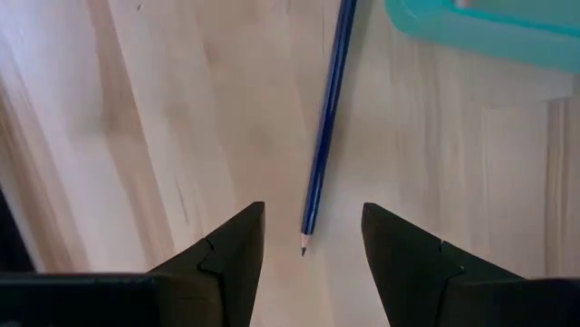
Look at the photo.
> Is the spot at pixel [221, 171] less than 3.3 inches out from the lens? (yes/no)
No.
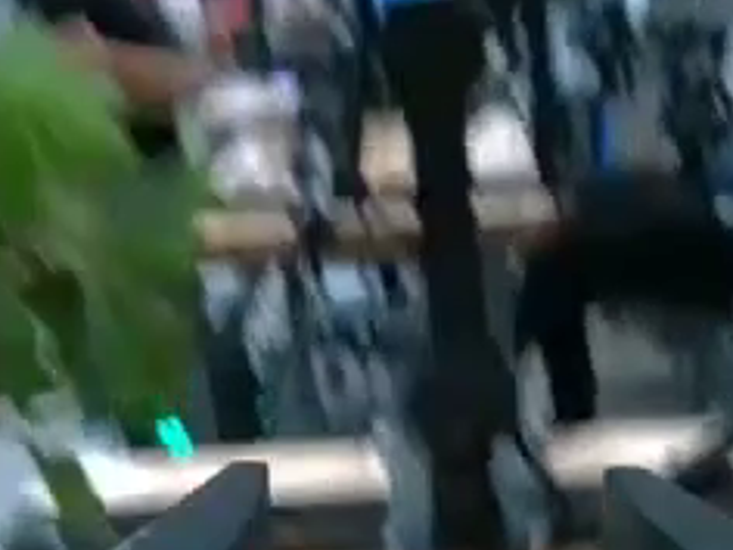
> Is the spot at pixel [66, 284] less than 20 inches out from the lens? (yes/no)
Yes.
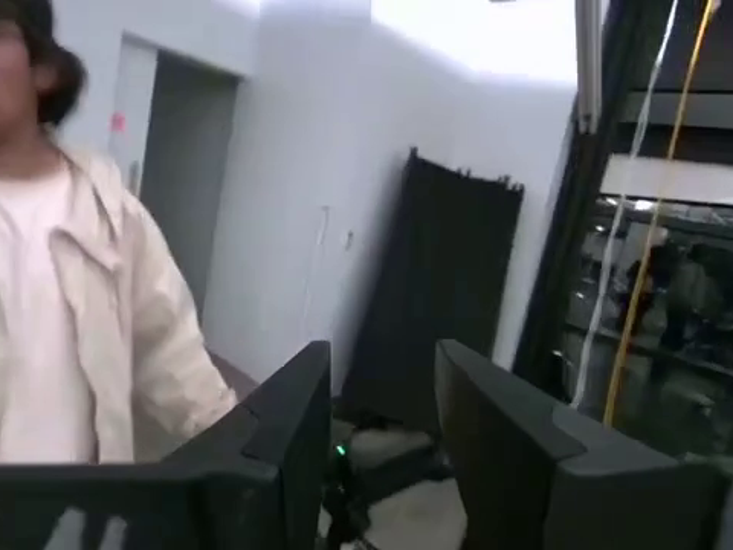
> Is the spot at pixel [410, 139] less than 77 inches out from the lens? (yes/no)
No.
